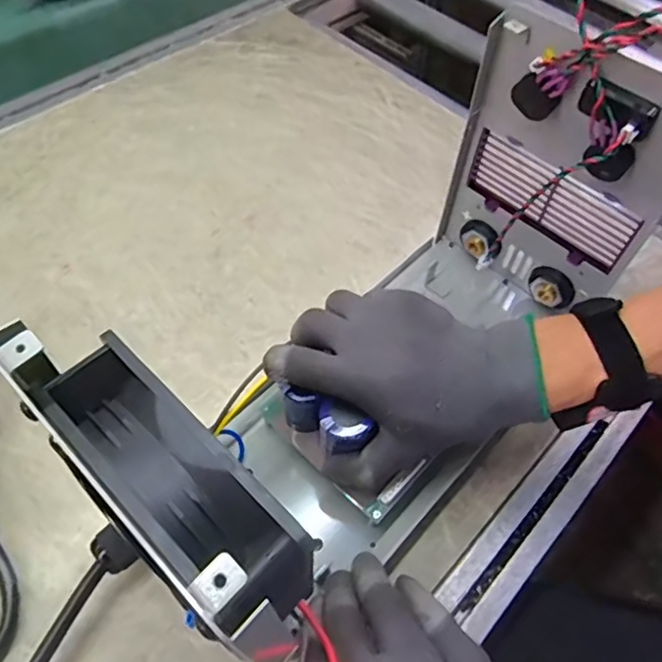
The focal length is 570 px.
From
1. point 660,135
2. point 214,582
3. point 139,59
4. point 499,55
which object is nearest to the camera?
point 214,582

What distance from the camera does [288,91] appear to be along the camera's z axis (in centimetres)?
65.9

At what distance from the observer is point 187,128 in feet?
2.023

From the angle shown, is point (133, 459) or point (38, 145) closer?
point (133, 459)

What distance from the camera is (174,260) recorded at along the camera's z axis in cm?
52.0

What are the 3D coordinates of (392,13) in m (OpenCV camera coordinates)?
(0.093, -0.479, 0.839)

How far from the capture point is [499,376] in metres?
0.325

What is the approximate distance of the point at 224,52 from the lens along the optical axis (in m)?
0.701

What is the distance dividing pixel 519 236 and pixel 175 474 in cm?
35.5

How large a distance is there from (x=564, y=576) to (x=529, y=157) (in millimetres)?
366

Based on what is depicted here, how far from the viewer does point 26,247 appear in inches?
20.56

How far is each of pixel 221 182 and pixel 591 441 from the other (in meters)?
0.415

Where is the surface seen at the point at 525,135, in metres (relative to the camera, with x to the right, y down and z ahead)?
(0.138, -0.139, 0.394)

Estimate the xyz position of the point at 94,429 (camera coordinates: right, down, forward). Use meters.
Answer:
(-0.087, 0.036, 0.216)

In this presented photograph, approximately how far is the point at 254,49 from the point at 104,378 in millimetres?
604

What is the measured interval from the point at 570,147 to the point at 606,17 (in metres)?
0.764

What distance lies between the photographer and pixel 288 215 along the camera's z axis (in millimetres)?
558

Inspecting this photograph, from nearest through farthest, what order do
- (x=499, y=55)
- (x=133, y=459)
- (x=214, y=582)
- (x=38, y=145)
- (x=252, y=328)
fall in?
1. (x=214, y=582)
2. (x=133, y=459)
3. (x=499, y=55)
4. (x=252, y=328)
5. (x=38, y=145)

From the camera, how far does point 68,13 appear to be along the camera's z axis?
74.8cm

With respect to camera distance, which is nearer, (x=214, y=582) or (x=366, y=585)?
(x=214, y=582)

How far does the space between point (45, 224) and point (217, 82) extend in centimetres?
26.8

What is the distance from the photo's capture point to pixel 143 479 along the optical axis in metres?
0.206

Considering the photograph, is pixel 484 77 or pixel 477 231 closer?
pixel 484 77
